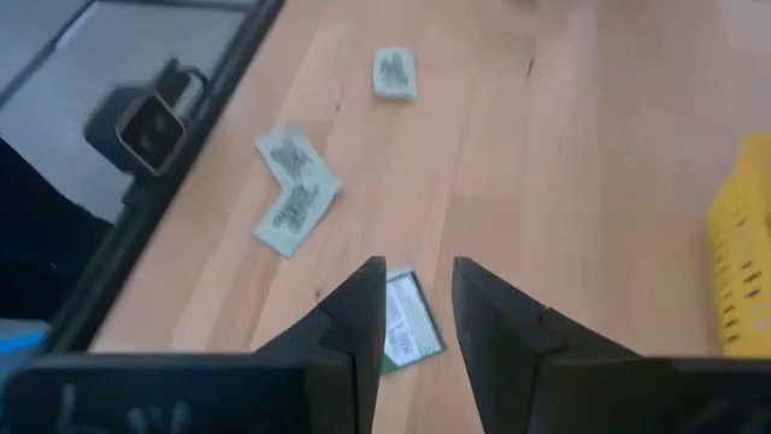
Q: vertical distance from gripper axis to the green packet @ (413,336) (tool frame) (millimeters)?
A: down by 77 mm
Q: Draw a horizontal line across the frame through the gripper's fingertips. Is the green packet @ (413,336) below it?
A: yes
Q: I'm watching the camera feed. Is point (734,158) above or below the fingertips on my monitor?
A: above
